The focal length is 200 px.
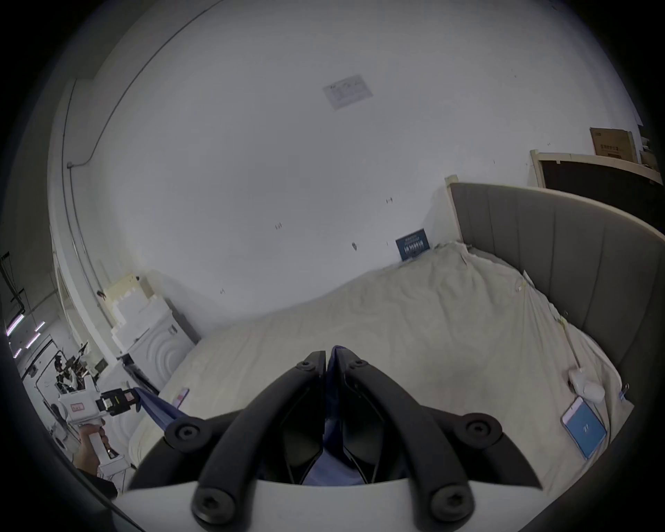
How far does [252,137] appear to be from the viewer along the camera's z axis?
88.0cm

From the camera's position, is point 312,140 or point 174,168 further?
point 174,168

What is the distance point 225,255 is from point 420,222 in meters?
1.21

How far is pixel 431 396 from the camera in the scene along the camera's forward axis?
36.0cm

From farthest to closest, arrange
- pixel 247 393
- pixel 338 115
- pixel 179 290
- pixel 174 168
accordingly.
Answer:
pixel 179 290 > pixel 174 168 > pixel 338 115 > pixel 247 393

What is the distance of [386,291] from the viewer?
0.85m

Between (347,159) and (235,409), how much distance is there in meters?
1.22

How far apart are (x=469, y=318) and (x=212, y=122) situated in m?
1.57

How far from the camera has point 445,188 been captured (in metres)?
0.92

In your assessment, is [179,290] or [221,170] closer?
[221,170]

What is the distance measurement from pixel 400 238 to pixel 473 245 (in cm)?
40.2

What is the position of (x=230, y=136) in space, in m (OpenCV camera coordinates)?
(-0.590, -0.752, 0.875)

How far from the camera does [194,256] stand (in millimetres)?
1186

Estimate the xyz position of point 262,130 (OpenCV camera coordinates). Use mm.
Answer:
(-384, -746, 865)

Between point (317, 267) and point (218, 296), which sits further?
point (218, 296)

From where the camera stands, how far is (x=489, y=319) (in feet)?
1.42

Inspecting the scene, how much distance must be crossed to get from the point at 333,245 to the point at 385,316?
53.2 centimetres

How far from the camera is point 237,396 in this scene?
2.007ft

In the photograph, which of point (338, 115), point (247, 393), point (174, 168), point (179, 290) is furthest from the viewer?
point (179, 290)

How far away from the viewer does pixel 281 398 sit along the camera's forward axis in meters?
0.06

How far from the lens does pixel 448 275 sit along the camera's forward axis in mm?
705

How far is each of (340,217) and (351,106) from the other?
61.4cm

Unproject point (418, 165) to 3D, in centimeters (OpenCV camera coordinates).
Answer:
(45.1, -53.5, 89.0)
